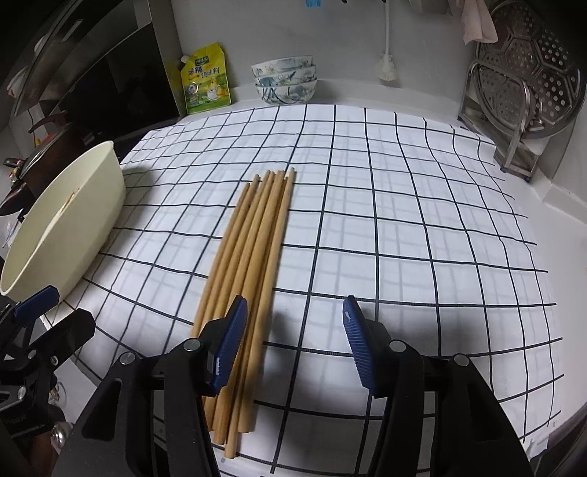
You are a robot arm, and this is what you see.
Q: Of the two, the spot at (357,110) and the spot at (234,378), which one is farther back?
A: The spot at (357,110)
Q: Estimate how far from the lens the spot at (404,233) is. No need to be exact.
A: 17cm
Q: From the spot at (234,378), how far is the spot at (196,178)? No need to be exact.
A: 23cm
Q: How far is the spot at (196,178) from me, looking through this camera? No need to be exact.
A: 25cm
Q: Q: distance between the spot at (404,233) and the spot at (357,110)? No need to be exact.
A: 23cm
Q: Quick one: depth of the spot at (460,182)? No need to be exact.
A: 21cm
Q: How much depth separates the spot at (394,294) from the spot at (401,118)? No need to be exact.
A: 12cm
